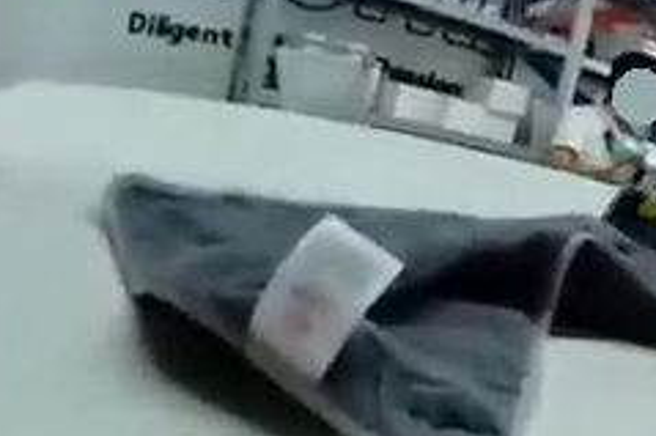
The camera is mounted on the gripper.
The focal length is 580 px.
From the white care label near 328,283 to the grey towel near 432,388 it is 5.3 centimeters.
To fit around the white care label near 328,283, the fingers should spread 2.8 centimeters.
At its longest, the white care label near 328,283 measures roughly 4.4 centimeters.
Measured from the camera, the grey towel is 19.2 centimeters away.
